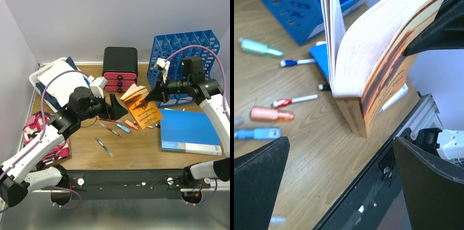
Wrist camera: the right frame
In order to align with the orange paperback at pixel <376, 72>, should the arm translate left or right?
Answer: right
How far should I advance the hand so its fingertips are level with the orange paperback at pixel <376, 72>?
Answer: 24 millimeters
